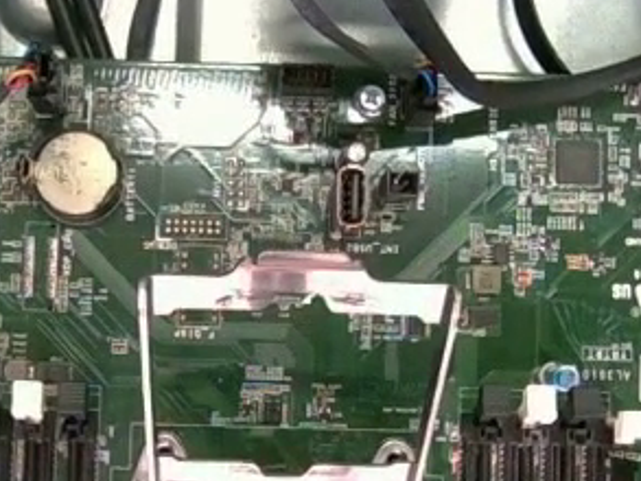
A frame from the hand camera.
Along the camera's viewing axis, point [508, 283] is 21.8 centimetres out.
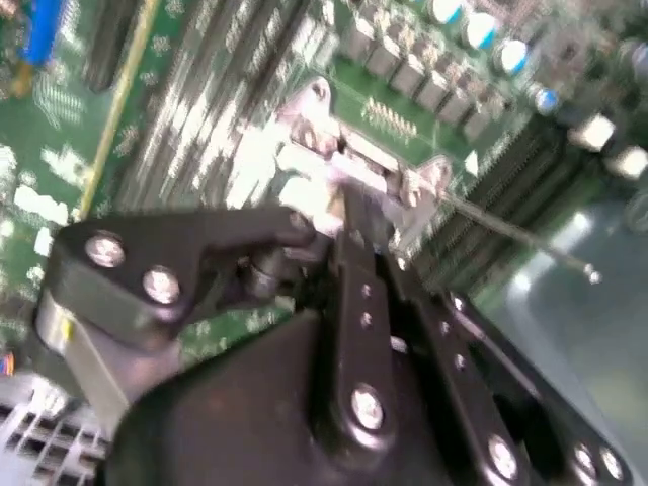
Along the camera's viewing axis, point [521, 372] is 9.8 centimetres out.
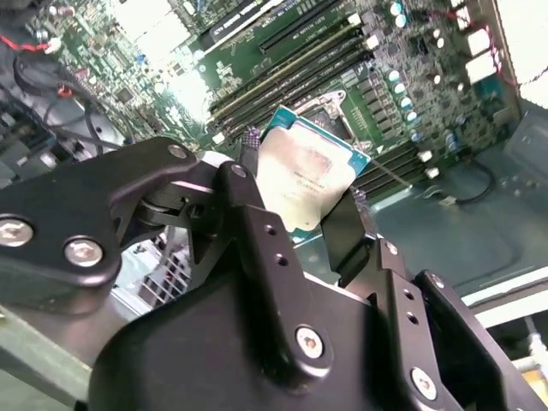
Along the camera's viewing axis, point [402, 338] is 7.5 centimetres out.
